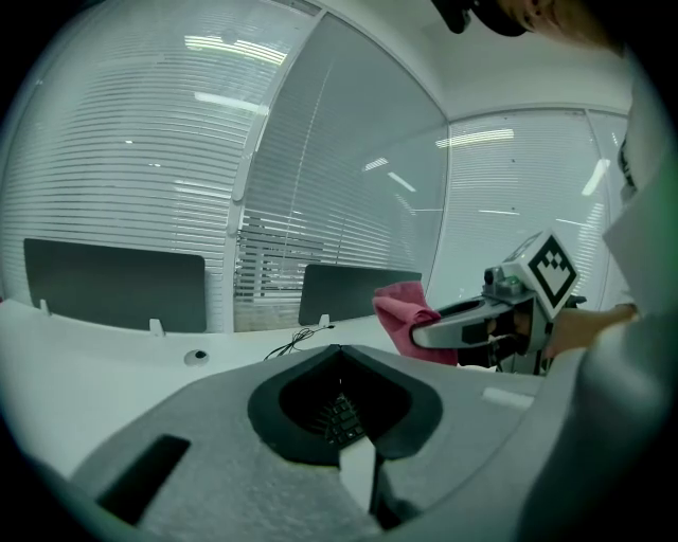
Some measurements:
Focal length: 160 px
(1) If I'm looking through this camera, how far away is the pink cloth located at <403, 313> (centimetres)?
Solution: 15.0 cm
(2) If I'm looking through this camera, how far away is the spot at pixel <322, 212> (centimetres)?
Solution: 57.3 cm
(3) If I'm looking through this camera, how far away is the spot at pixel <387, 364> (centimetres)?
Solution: 7.6 cm
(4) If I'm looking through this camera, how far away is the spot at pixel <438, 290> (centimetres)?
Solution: 109.2 cm
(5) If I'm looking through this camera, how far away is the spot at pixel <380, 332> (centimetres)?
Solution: 65.5 cm
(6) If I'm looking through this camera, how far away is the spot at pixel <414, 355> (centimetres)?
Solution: 15.9 cm
